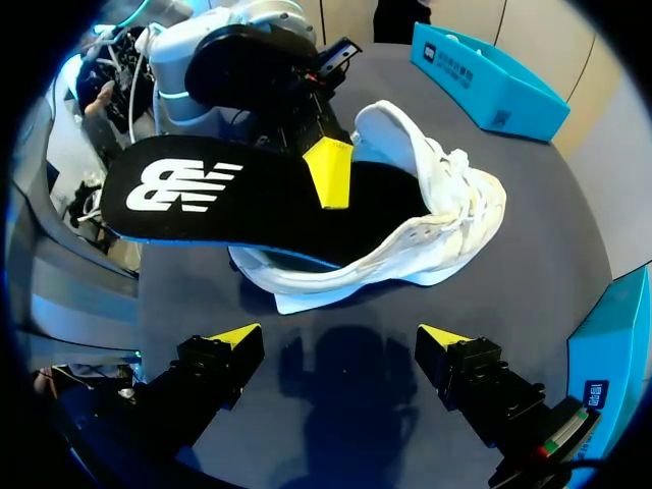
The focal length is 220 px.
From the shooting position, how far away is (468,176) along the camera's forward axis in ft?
0.501

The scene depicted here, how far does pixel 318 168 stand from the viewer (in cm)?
11.2

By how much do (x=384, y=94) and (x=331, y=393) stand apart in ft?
1.623

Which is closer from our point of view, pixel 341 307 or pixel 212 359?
pixel 212 359

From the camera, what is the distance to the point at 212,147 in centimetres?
7.7

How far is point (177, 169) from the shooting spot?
66 mm

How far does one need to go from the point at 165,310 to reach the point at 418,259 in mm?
312

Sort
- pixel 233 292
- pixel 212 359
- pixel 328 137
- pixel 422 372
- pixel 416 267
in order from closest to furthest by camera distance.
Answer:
pixel 212 359, pixel 328 137, pixel 416 267, pixel 422 372, pixel 233 292

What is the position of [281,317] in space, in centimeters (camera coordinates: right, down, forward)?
(-6.1, 6.9, 20.8)

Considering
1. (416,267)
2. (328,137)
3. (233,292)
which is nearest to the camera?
(328,137)

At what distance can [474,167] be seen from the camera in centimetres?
26.9

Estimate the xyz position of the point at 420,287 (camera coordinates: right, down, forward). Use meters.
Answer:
(0.084, 0.039, 0.213)

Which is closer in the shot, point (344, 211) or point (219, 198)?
point (219, 198)

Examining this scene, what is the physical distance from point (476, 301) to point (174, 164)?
0.279 metres

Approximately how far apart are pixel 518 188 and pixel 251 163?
1.250ft

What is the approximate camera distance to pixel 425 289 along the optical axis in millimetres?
212

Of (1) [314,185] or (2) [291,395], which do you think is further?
(2) [291,395]

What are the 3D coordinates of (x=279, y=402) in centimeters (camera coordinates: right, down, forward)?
(-6.3, 15.9, 17.6)

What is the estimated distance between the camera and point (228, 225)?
84 mm

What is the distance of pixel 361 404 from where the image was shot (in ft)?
0.570

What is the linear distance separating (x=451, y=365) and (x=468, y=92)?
1.574 ft

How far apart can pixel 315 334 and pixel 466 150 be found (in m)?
0.350

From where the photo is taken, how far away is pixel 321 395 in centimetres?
17.9
